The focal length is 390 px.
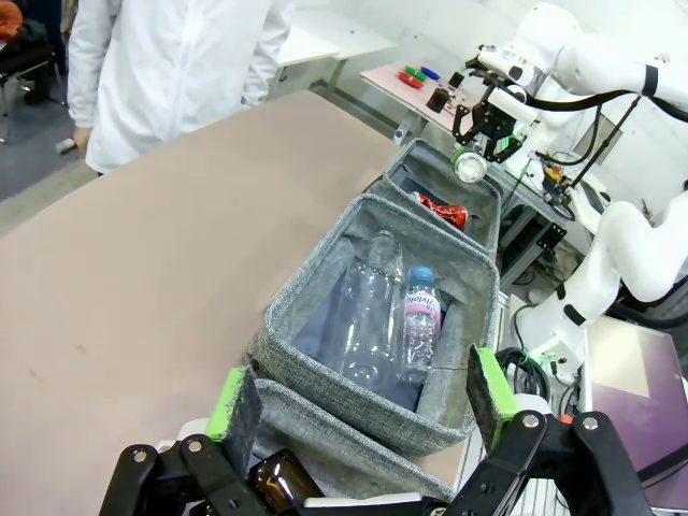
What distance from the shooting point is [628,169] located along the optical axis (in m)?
2.572

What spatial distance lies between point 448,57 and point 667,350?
293.4 cm

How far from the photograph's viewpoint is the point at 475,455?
22.92 inches

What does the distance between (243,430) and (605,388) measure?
902 mm

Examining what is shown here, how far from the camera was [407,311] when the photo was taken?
0.484m

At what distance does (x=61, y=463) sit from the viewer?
237 millimetres

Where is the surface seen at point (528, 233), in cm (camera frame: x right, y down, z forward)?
(104.6, -17.0, 204.6)

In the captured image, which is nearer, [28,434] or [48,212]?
[28,434]

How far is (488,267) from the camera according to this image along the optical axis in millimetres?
518

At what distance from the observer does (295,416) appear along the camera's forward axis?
0.309 meters

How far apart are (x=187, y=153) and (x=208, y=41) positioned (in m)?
0.231

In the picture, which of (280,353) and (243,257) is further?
(243,257)

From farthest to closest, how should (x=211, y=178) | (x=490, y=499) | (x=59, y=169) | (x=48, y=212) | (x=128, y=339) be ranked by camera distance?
(x=59, y=169), (x=211, y=178), (x=48, y=212), (x=128, y=339), (x=490, y=499)

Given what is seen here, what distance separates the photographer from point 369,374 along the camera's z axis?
1.428 feet

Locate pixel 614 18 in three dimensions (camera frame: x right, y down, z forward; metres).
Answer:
(2.098, -1.902, 2.055)

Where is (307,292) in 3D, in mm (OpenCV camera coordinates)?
(-42, 34, 454)

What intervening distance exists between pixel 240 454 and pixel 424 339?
382 mm

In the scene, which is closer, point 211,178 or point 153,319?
point 153,319

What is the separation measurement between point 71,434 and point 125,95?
23.86 inches

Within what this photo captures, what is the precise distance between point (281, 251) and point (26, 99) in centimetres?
259.4

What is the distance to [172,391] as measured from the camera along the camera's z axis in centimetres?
33.4

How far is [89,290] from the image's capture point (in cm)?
35.7

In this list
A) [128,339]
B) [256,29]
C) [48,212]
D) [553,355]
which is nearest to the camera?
[128,339]
